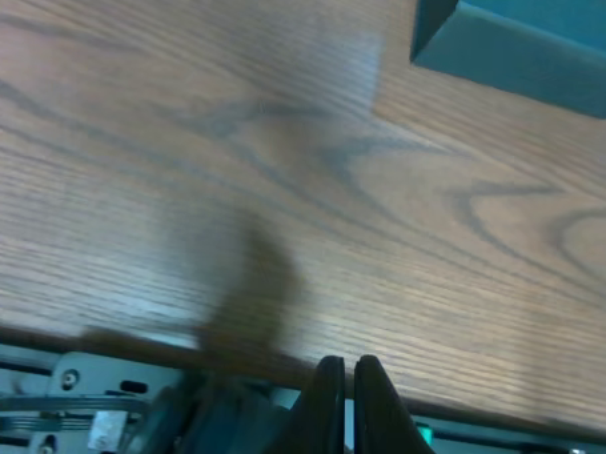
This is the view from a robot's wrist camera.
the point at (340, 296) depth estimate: 325 mm.
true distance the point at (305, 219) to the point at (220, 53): 139 mm.
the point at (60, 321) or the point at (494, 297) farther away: The point at (494, 297).
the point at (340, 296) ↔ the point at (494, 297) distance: 133 mm.
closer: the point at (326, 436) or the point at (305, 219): The point at (326, 436).
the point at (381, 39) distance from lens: 353 mm.
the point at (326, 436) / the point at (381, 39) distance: 350 mm.
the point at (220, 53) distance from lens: 329 mm.
